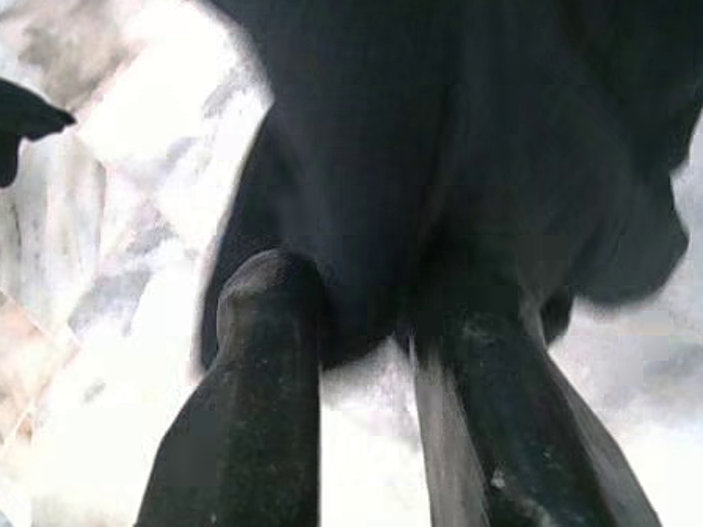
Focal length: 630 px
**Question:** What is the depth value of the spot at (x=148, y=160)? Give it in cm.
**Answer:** Around 95.4 cm.

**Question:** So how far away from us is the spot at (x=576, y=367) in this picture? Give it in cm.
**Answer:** Looks like 66.1 cm.

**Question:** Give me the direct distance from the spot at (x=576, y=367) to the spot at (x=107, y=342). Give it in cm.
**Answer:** 67.2 cm or so.

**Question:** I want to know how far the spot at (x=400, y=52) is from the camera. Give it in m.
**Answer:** Looks like 0.069 m.

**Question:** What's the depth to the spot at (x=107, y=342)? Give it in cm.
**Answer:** That's 95.5 cm.

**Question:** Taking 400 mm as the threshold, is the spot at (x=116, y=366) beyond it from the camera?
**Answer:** Yep.

